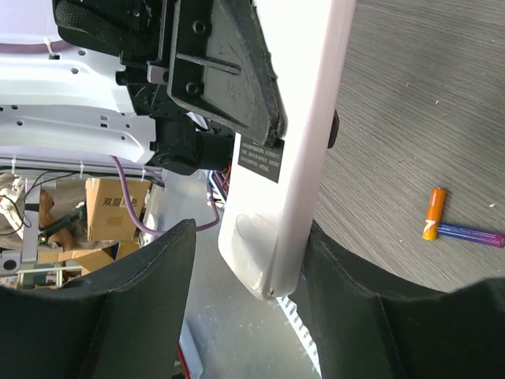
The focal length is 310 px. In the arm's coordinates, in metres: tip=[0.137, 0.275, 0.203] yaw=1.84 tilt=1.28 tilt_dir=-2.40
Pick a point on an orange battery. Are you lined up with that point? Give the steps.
Orange battery: at (435, 207)
Where the gripper would land, going straight down: (247, 226)
Offset right in the image ≈ 0.003 m
Offset up in the image ≈ 0.019 m
Image right, in the arm's axes = (cos(yaw), sin(yaw)) = (cos(1.84), sin(1.84)) = (-0.266, 0.964)
Image up, in the arm's axes = (-sin(yaw), cos(yaw)) = (-0.964, -0.266)
Move = offset right × image right + offset up × image up = 0.003 × (-0.266, 0.964) + 0.019 × (-0.964, -0.266) = (-0.019, -0.002) m
New position = tip + move = (0.137, 0.275) + (-0.019, -0.002) = (0.118, 0.273) m
Distance to move = √((-0.019)² + (-0.002)²) = 0.019 m
Lined up (within 0.02 m)? 0.019 < 0.02, so yes
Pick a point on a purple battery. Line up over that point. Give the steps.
Purple battery: at (490, 238)
Where the gripper would land, going straight down: (247, 226)
Offset right in the image ≈ 0.037 m
Offset up in the image ≈ -0.006 m
Image right, in the arm's axes = (cos(yaw), sin(yaw)) = (cos(1.84), sin(1.84)) = (-0.266, 0.964)
Image up, in the arm's axes = (-sin(yaw), cos(yaw)) = (-0.964, -0.266)
Move = offset right × image right + offset up × image up = 0.037 × (-0.266, 0.964) + (-0.006) × (-0.964, -0.266) = (-0.004, 0.037) m
New position = tip + move = (0.137, 0.275) + (-0.004, 0.037) = (0.133, 0.312) m
Distance to move = √((-0.004)² + 0.037²) = 0.037 m
Lined up already (within 0.02 m)? 0.037 ≥ 0.02, so no
